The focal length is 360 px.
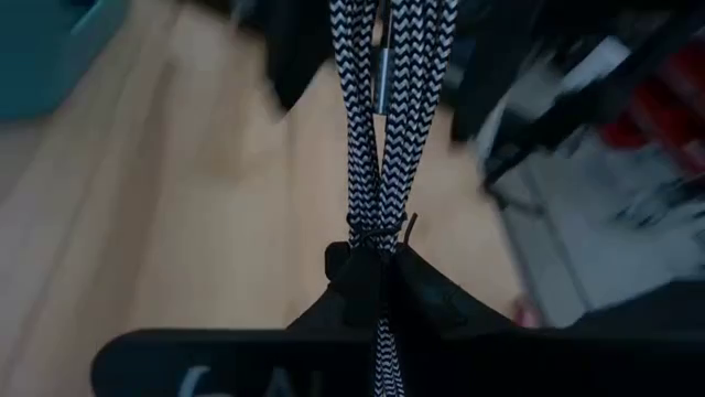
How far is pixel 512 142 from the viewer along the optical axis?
73.1 centimetres

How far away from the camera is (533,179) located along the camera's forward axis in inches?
98.83

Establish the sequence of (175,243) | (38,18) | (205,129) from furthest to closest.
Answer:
(205,129), (175,243), (38,18)

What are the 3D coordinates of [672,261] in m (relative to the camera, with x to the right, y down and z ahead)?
(2.269, 0.427, 2.520)

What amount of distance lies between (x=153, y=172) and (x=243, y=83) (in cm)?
16.8

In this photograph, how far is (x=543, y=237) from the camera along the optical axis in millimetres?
2227

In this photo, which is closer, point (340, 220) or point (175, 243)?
point (175, 243)

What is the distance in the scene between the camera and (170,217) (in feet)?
0.945

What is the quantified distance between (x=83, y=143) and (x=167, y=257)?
0.387ft

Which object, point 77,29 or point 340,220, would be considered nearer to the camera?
point 77,29

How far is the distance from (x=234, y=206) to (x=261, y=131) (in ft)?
0.347

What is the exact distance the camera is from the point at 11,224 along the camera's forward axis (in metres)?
0.233

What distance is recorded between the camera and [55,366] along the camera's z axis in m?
0.207

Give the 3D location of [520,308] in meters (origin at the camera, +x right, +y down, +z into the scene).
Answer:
(0.210, 0.135, 0.450)

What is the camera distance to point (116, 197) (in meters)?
0.275

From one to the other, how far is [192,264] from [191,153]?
0.110 meters

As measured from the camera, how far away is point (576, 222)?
96.54 inches
